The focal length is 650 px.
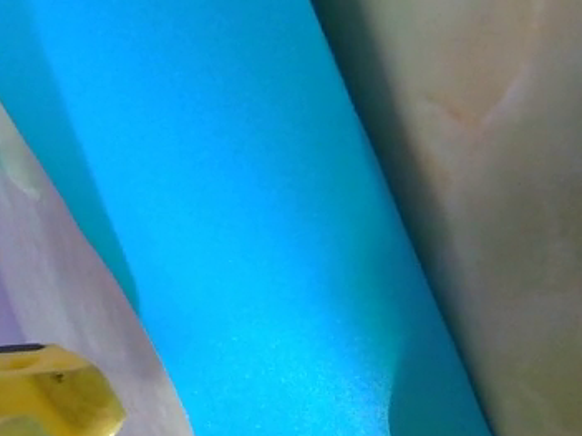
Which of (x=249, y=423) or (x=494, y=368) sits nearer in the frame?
(x=494, y=368)

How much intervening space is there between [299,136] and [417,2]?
0.03 meters

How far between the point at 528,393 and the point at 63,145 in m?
0.13

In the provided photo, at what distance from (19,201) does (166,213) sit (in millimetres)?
265

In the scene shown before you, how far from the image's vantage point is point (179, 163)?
0.372 feet

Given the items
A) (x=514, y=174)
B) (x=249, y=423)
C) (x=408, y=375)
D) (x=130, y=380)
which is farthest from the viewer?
(x=130, y=380)

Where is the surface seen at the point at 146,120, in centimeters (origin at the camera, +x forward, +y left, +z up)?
(11.7, 2.5, 1.7)

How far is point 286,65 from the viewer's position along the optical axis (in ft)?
0.27

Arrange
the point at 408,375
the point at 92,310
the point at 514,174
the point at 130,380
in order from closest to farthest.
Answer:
the point at 514,174, the point at 408,375, the point at 130,380, the point at 92,310

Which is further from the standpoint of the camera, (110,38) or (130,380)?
(130,380)

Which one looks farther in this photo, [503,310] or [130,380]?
[130,380]

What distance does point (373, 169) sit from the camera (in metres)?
0.07

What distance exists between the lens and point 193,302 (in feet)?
0.43

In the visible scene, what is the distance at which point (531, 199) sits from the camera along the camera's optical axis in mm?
58

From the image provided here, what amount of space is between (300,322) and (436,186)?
38mm

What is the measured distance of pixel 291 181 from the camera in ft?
0.29

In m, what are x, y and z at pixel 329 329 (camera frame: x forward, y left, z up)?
(0.093, -0.006, -0.016)

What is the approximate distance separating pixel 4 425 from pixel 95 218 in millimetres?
51

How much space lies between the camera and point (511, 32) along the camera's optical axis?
55 mm

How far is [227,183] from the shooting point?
10.2 centimetres

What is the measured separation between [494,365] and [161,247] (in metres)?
0.08

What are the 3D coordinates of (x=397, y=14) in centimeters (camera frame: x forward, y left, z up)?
(6.8, -1.1, 2.1)

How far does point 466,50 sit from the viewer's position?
0.198ft
